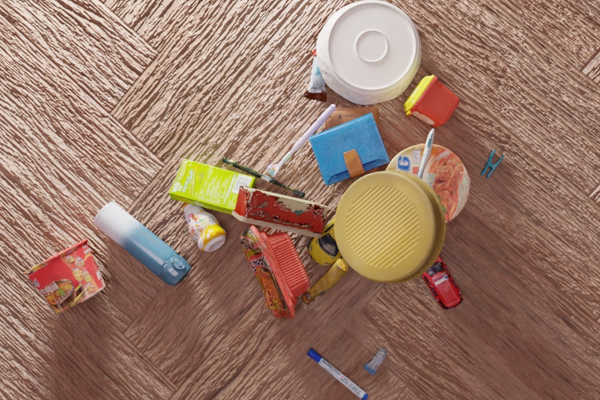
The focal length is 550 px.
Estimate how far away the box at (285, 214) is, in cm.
104.8
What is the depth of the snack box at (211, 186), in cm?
111.2
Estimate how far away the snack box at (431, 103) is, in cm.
103.5
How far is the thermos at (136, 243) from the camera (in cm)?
113.2
